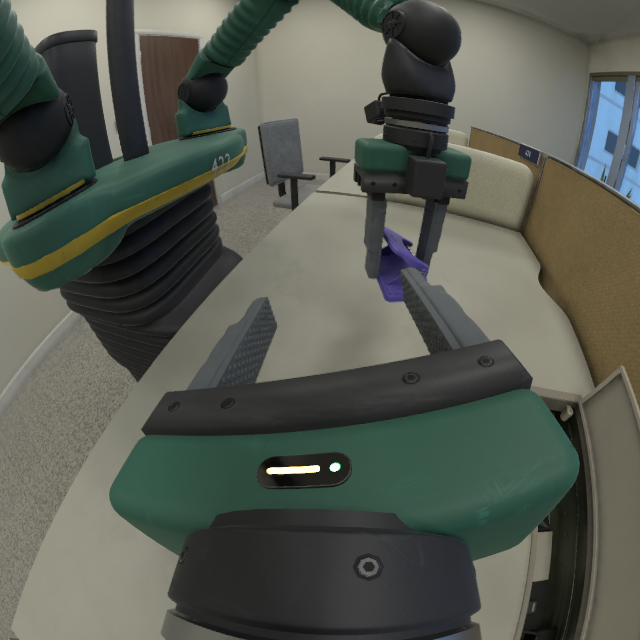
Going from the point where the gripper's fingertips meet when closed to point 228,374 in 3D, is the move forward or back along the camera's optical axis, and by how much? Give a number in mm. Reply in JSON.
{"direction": "back", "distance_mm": 69}

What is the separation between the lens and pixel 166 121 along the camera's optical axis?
5.904 ft

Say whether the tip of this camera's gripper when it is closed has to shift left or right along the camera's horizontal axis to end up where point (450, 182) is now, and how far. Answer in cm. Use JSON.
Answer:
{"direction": "right", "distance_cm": 11.7}

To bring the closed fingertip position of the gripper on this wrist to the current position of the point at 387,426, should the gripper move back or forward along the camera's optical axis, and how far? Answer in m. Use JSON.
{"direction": "back", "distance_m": 0.131}

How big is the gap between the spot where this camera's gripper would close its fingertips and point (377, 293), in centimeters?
33.4

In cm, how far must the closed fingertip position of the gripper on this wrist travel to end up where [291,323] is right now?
26.9

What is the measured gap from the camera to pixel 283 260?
58.7 cm

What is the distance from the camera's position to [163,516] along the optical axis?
43 millimetres

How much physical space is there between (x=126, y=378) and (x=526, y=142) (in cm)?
446.2

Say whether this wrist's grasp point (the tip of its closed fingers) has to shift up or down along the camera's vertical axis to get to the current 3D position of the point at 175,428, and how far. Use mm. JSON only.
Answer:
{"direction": "down", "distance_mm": 45}

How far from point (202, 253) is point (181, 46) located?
9.152ft

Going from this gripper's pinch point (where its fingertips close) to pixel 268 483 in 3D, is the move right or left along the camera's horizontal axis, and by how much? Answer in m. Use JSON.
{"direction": "left", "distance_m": 0.021}

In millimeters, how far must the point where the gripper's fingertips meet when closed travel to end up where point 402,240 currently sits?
184

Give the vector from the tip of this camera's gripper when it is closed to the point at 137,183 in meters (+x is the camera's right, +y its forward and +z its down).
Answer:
(-0.221, 0.064, -0.144)

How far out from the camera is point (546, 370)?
0.362 m

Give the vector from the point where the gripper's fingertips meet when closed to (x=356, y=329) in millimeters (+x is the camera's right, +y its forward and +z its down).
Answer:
(47, 252, 29)

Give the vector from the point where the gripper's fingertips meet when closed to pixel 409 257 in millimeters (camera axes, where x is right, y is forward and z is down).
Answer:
(84, 96, -52)

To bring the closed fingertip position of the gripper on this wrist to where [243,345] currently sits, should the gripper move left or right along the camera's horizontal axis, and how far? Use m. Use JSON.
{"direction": "left", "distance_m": 0.049}

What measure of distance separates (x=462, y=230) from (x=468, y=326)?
0.777m

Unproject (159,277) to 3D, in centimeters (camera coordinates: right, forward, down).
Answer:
(-26.9, 41.4, -7.1)
